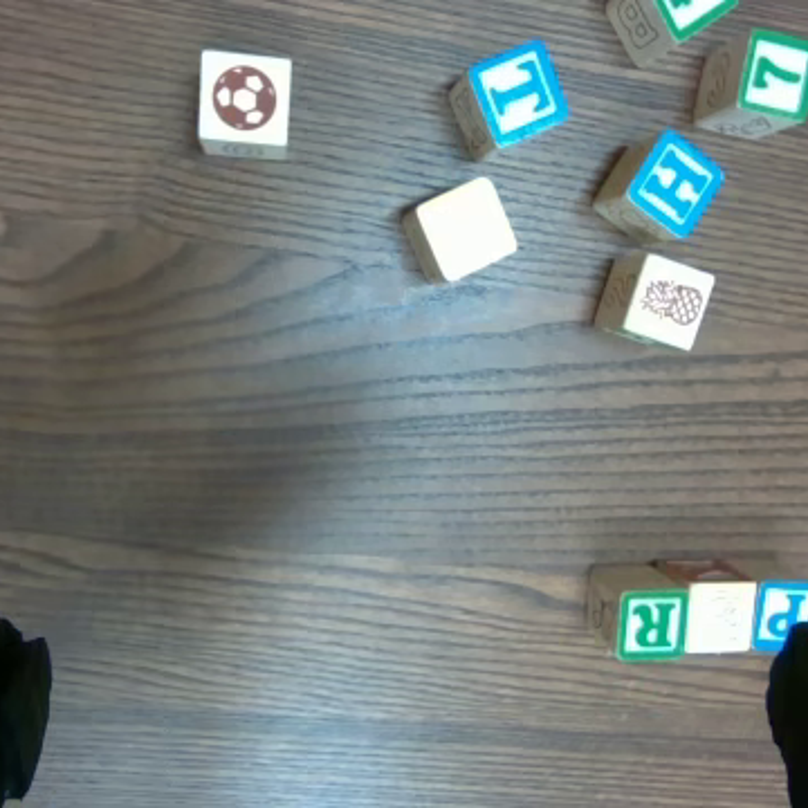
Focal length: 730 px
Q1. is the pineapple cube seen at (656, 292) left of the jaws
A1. No.

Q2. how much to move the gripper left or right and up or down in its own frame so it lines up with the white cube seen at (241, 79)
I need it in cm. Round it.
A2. 5 centimetres to the left, 6 centimetres up.

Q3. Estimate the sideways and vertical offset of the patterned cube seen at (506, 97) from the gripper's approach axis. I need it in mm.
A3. 45 millimetres to the right, 57 millimetres up.

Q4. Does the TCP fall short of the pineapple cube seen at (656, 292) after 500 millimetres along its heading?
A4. No.

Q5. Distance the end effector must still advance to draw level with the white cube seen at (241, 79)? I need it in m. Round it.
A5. 0.20 metres.

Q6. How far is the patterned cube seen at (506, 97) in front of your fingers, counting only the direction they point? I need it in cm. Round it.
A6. 21 centimetres.

